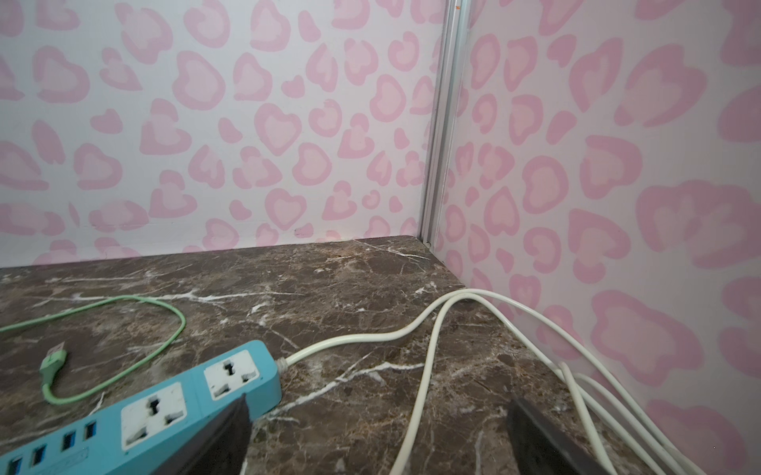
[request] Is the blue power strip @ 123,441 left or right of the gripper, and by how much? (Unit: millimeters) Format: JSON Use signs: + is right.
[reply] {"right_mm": -162}
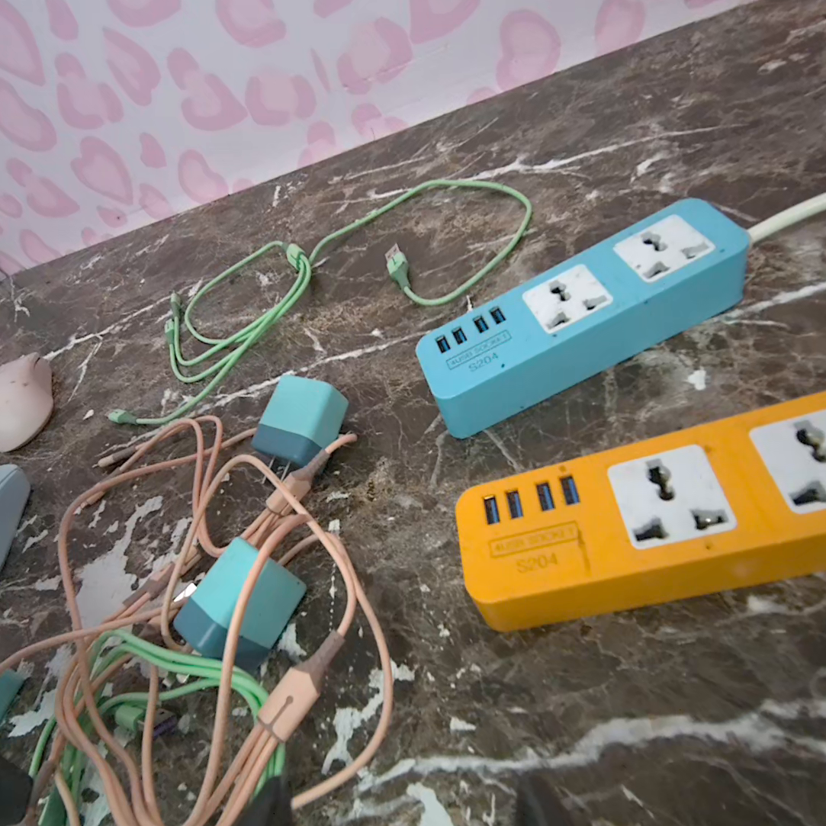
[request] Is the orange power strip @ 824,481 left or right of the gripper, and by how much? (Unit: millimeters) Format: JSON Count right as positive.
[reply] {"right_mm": 140}
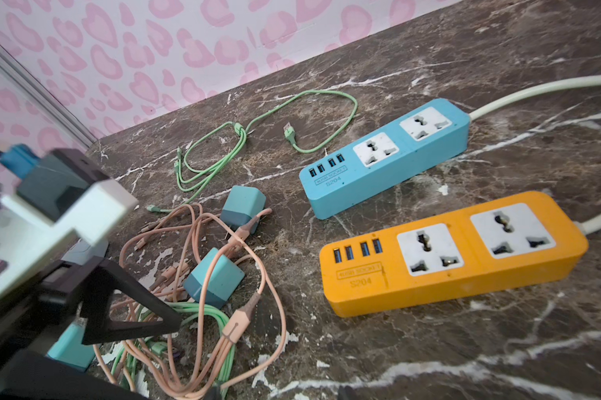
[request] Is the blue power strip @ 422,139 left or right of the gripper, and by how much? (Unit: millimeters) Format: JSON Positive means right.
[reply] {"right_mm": 133}
